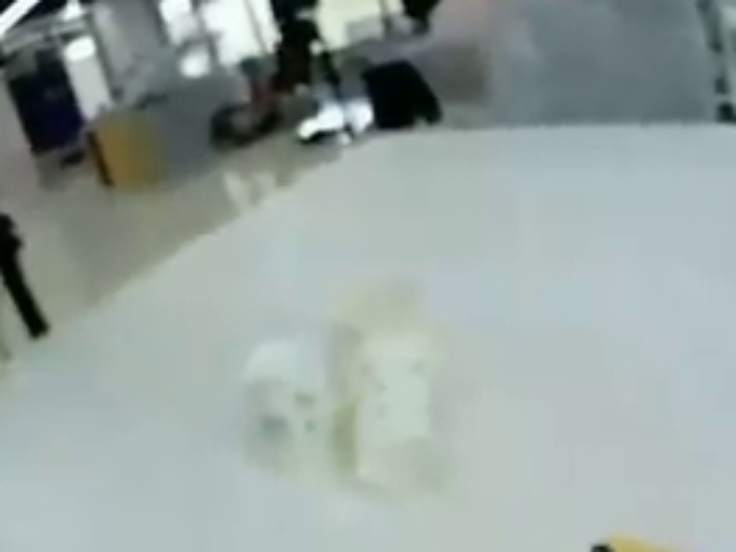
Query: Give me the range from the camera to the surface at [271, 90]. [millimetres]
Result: 5044
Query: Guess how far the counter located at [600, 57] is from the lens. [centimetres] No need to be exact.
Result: 98
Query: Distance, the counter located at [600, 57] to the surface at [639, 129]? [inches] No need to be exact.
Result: 6
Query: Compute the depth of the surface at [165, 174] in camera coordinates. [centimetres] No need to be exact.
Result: 493
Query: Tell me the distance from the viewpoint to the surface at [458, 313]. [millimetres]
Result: 537
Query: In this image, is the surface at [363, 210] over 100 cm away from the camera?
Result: No.
